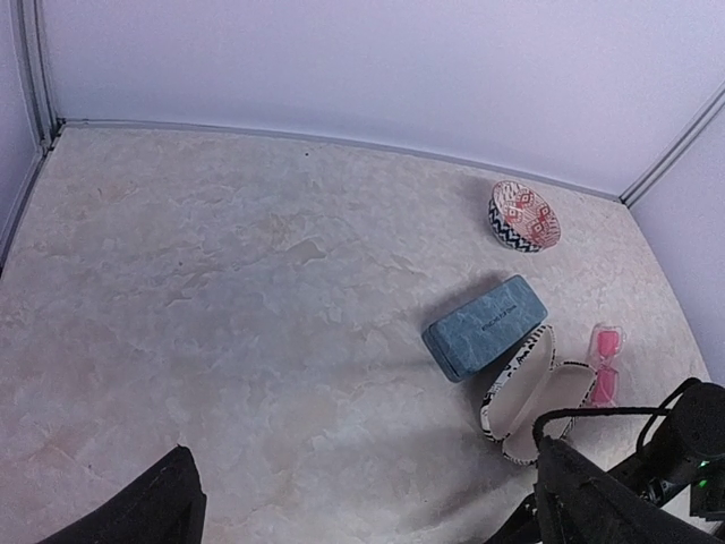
<question>Estimate how far from the lens the spot at 509,444 is. I need it in mm.</question>
<answer>364</answer>
<question>From this vantage point, how far off is the spot at 651,64? I need it in mm.</question>
<answer>511</answer>
<question>Which is further off, the spot at 50,177 or the spot at 640,264?</question>
<answer>spot at 640,264</answer>
<question>In this image, which is closer: the spot at 192,273 or the spot at 390,295?</question>
<answer>spot at 192,273</answer>
<question>So how far is the spot at 651,64 from the spot at 192,273? I need it in mm.</question>
<answer>786</answer>
